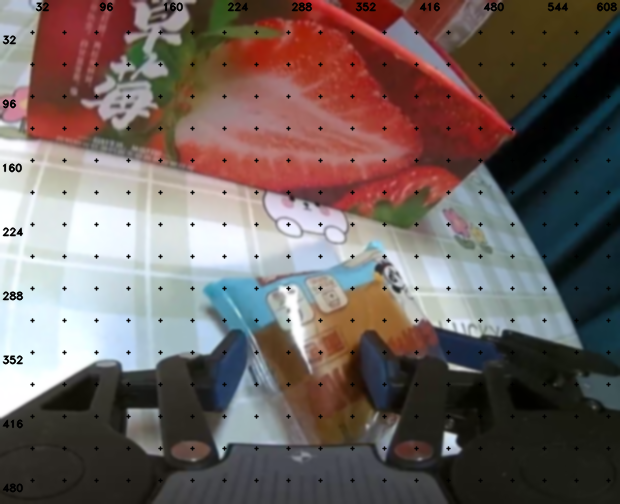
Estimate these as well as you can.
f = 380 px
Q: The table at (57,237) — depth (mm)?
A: 152 millimeters
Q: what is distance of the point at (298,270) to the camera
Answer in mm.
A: 228 millimeters
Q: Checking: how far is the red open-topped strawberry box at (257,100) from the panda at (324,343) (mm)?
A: 127 millimeters
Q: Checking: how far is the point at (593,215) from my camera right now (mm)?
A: 483 millimeters
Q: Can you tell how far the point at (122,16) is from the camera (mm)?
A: 130 millimeters
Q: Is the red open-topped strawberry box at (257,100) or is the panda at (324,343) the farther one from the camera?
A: the red open-topped strawberry box
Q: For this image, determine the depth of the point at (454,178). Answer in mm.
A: 279 millimeters
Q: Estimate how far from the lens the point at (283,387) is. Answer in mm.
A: 140 millimeters
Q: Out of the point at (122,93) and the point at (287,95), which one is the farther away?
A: the point at (287,95)
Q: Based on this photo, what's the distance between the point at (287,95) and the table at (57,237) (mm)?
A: 137 millimeters
